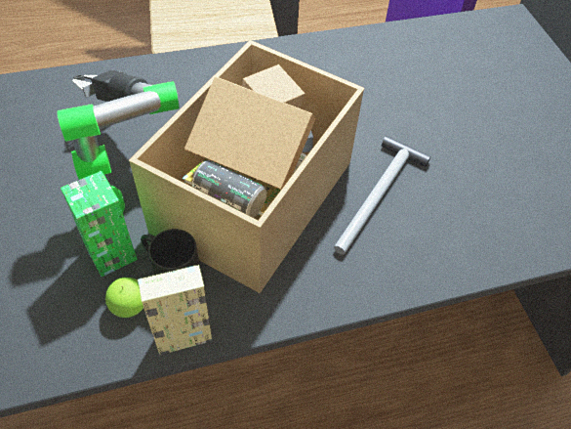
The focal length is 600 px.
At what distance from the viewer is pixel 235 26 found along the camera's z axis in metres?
2.12

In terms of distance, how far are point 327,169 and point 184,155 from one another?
27.9cm

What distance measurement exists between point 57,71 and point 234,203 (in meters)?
0.70

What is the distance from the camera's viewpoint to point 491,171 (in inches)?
52.06

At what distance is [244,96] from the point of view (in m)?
1.07

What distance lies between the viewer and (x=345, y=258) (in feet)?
3.87

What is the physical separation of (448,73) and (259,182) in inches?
25.97

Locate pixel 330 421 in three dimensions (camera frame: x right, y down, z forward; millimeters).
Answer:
(134, 613, 1790)

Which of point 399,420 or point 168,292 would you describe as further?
point 399,420

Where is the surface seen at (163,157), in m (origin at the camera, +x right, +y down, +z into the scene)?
(-0.223, -0.104, 1.100)

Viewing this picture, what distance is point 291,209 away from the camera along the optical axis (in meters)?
1.07

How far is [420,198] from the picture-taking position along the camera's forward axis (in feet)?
4.17

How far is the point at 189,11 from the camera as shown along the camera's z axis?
7.101 ft

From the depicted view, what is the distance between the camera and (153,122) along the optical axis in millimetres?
1371

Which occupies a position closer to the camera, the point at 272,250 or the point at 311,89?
the point at 272,250

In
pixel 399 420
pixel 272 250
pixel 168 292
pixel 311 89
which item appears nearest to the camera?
pixel 168 292

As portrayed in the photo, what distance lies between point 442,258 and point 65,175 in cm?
79.9
